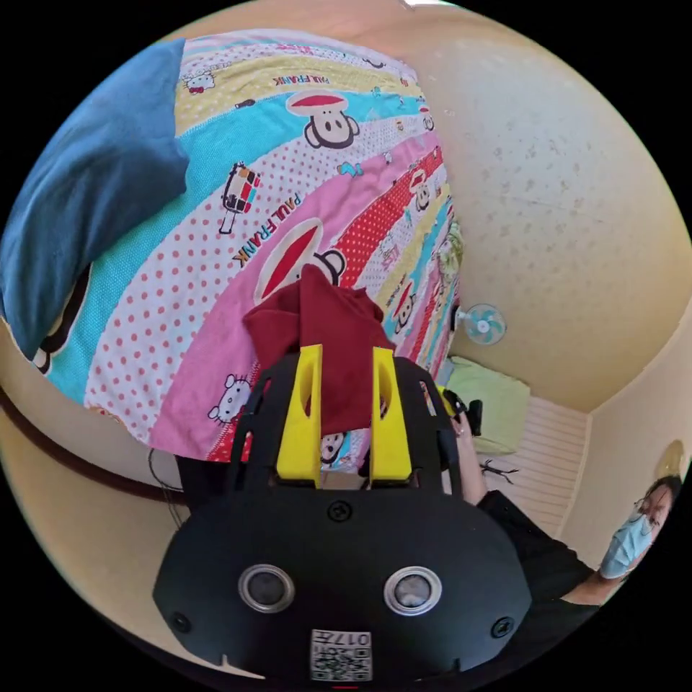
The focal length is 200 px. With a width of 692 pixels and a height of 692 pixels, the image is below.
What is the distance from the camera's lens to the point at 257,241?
0.886 ft

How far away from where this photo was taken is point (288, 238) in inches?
12.30

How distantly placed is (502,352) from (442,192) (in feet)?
6.142

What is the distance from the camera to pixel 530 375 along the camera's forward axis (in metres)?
1.912

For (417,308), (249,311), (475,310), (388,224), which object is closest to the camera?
(249,311)

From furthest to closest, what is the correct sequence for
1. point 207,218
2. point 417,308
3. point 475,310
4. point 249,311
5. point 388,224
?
point 475,310
point 417,308
point 388,224
point 249,311
point 207,218

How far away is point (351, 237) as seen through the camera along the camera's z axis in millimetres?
424

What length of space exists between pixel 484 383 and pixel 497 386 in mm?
198

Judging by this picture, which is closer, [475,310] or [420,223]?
[420,223]

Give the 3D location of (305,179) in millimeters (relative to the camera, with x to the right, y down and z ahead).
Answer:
(-81, -323, 290)

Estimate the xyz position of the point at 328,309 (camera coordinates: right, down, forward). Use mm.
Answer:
(-39, -83, 377)

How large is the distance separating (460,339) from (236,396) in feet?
8.093

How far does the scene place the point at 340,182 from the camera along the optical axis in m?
0.346

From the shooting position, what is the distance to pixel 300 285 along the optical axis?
0.327 m

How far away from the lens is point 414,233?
677mm

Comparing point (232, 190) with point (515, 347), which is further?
point (515, 347)

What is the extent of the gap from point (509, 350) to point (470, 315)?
856mm

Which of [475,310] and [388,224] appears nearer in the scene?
[388,224]

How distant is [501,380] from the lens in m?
2.184

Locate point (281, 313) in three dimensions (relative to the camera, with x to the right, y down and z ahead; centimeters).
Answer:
(-10.4, -6.2, 30.1)

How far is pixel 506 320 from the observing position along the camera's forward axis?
1572 mm

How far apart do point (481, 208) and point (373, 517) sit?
5.191ft

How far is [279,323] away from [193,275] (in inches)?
5.68
